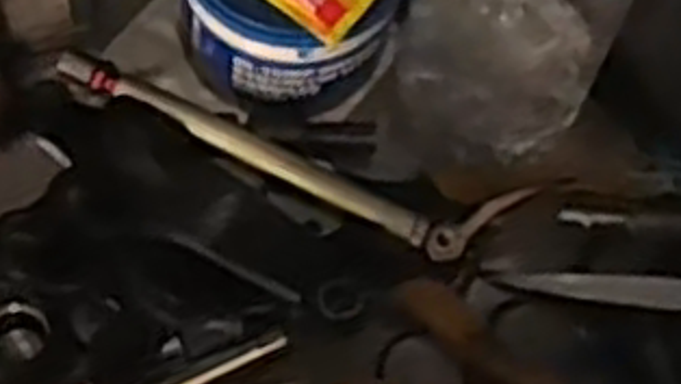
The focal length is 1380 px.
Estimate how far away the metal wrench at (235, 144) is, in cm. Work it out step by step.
Opposite edges: (57, 57), (460, 251)
Real size across the view ≈ 20.1 cm
Apparent size = √((460 − 57)² + (251 − 57)²) = 447 px
Depth = focal length × real size ÷ apparent size = 1380 × 20.1 ÷ 447 = 62.1 cm
